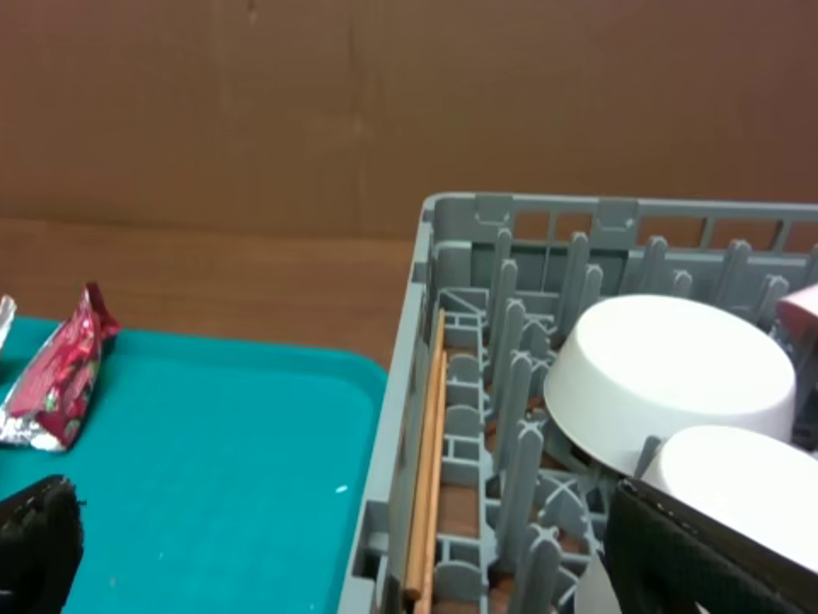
Is the fingertip distance to the bowl at pixel (x=665, y=367) shorter than 4 inches?
=> No.
Suppose you drive the end effector forward by 4 inches. Would you still come up short of the red wrapper at pixel (x=36, y=420)?
=> Yes.
Should the jaws be shifted right to match up with the red wrapper at pixel (x=36, y=420)?
=> No.
